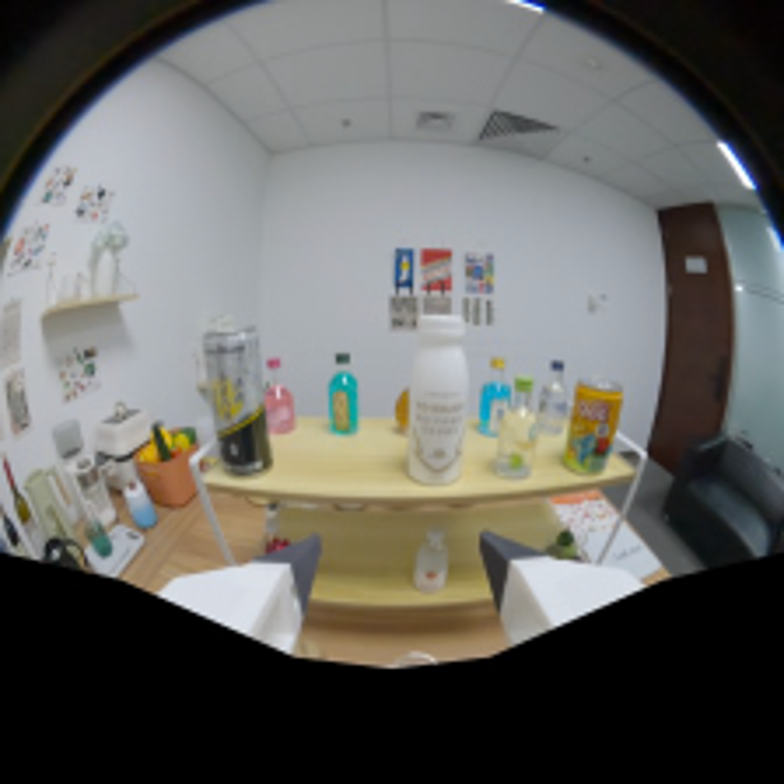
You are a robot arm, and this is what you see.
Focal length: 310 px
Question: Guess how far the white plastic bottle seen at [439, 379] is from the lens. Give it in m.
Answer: 0.246 m.

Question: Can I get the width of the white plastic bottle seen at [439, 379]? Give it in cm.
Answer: 4.8 cm.

